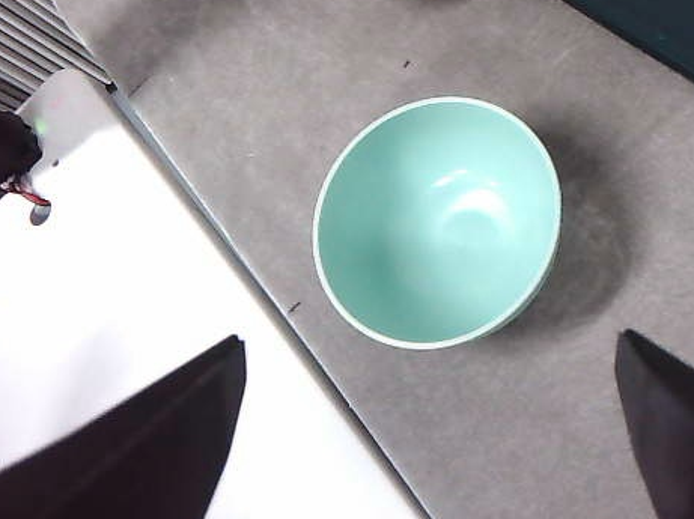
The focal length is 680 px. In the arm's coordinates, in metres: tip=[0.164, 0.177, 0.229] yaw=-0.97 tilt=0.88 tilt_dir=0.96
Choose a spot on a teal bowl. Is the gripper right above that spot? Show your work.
Teal bowl: pixel (440, 208)
Going straight down, the gripper lands at: (614, 448)
Offset right in the picture ≈ -0.077 m
Offset up in the picture ≈ 0.122 m
Picture right, in the arm's axes = (cos(yaw), sin(yaw)) = (cos(-0.97), sin(-0.97)) = (0.565, -0.825)
Picture up, in the arm's axes = (-sin(yaw), cos(yaw)) = (0.825, 0.565)
Move = offset right × picture right + offset up × picture up = -0.077 × (0.565, -0.825) + 0.122 × (0.825, 0.565) = (0.057, 0.132) m
Target = tip + move = (0.164, 0.177) + (0.057, 0.132) = (0.221, 0.309) m
Length of the move = √(0.057² + 0.132²) = 0.144 m
Lined up (within 0.02 m)? 0.144 ≥ 0.02, so no
